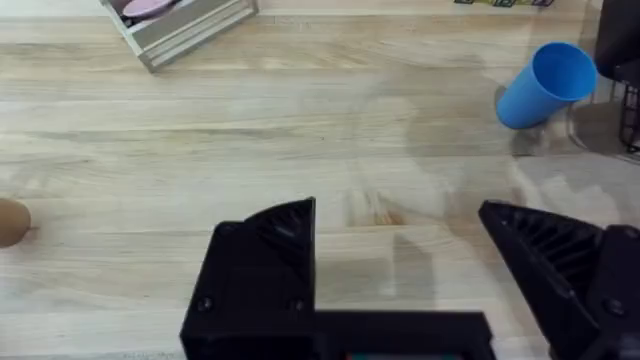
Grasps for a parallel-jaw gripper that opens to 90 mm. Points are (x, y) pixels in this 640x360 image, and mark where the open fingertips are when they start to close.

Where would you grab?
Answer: [[519, 60], [576, 110]]

